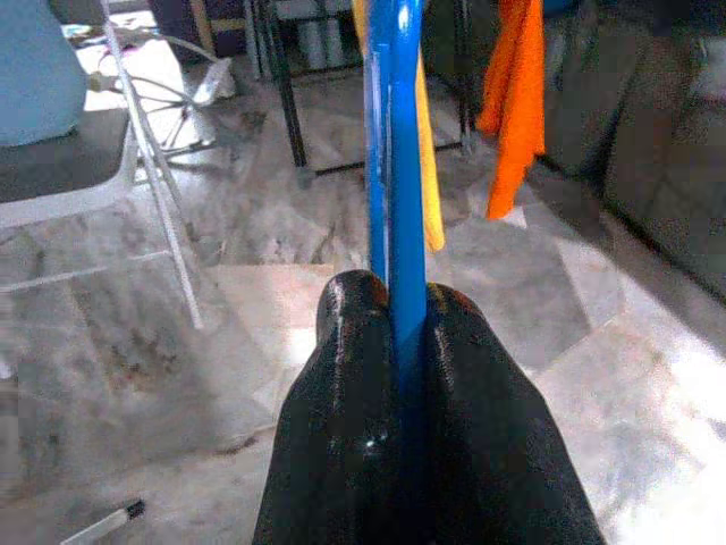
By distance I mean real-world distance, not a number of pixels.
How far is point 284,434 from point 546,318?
1.070 metres

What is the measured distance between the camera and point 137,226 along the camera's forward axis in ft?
3.964

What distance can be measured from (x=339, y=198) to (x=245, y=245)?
29.8cm

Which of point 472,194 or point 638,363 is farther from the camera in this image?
point 472,194

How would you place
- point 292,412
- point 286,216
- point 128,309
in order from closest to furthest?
point 292,412 < point 128,309 < point 286,216

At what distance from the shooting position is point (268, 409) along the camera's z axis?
2.895 feet

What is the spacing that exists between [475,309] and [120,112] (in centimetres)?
103.7

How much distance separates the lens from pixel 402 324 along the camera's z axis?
0.074 metres

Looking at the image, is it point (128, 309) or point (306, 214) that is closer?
point (128, 309)

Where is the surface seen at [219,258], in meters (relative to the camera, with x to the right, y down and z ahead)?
(-0.371, -0.033, 1.140)

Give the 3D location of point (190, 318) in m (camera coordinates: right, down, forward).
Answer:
(-0.395, 0.104, 1.012)

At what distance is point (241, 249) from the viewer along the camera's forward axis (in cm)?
116.2

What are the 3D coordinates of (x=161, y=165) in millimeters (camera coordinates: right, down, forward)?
(-502, -258, 1106)

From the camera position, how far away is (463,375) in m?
0.065

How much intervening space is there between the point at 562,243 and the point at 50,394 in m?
1.218

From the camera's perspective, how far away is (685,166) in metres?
1.030

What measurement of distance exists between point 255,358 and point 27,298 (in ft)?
1.830

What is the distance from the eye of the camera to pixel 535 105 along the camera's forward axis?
895mm

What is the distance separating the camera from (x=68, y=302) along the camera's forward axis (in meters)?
1.025

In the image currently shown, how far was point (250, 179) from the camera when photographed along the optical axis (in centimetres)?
134.9

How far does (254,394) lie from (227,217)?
540 millimetres

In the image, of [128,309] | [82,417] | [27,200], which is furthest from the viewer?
[128,309]

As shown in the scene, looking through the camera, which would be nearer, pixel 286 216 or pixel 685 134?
pixel 685 134
